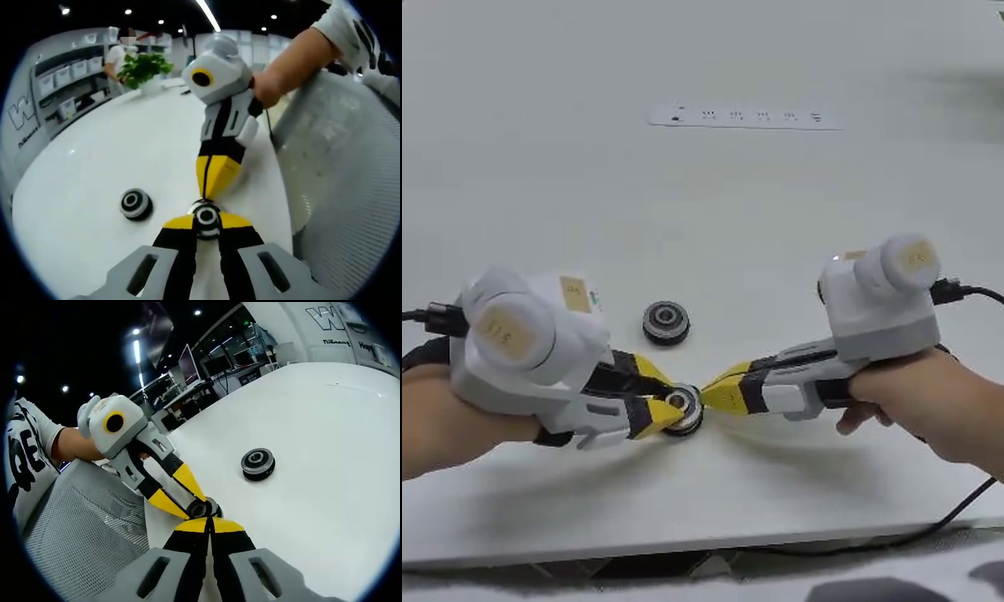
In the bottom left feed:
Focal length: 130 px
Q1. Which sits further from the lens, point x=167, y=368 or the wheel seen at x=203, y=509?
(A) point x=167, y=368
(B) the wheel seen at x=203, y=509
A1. A

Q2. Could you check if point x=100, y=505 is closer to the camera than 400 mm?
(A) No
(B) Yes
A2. B

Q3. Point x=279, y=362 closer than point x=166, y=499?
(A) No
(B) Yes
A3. A

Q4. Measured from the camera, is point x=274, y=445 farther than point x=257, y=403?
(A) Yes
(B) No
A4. B

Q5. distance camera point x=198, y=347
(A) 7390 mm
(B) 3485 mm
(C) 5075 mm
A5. B

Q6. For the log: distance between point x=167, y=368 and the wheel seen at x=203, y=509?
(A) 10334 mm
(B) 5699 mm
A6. B

